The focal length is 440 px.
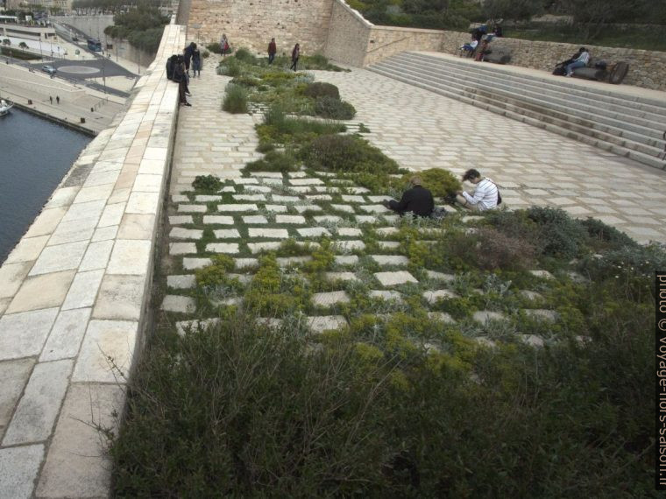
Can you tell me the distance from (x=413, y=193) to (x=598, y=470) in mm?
4332

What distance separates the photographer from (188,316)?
3.56 m

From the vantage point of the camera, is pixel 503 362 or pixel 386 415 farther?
pixel 503 362

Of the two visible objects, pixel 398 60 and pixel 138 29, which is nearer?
pixel 398 60

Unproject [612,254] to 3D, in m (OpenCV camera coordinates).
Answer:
(3.23, 0.06, 5.02)

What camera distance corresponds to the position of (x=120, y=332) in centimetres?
272

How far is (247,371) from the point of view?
7.53 ft

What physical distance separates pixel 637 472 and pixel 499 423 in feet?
2.32

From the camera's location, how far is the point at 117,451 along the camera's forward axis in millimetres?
1896

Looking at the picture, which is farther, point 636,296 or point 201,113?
point 201,113

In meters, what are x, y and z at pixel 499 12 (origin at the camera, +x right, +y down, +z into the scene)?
(8.95, -12.78, 23.44)

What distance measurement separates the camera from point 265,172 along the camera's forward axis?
7.38 metres

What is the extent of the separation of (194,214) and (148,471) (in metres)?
4.10

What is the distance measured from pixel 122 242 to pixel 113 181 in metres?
1.68

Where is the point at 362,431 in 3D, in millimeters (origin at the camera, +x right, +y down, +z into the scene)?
(141, 877, 2099)

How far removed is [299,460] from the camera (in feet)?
6.49

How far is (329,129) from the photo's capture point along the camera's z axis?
32.6 ft

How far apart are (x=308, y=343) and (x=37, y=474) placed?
1.86 m

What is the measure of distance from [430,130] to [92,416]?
11.0 metres

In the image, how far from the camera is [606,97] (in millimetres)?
12875

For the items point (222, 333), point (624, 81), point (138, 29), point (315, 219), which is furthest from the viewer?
point (138, 29)

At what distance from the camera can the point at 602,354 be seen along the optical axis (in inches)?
116

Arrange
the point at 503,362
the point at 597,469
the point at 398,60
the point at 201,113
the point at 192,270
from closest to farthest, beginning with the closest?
1. the point at 597,469
2. the point at 503,362
3. the point at 192,270
4. the point at 201,113
5. the point at 398,60
